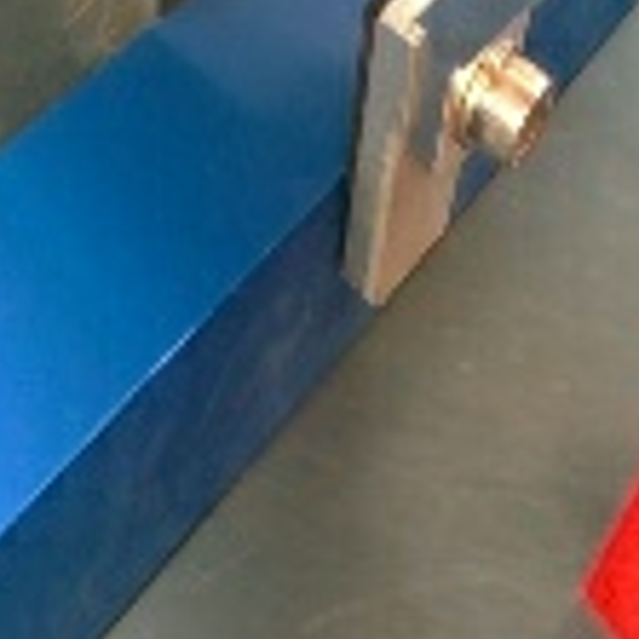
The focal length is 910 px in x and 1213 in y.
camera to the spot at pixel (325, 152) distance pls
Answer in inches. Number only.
6
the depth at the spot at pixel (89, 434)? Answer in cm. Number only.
12
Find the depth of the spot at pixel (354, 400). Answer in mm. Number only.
156
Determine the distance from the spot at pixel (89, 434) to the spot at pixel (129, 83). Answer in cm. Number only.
5
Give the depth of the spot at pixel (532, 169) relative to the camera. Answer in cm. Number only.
19
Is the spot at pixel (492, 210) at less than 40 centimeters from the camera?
Yep.
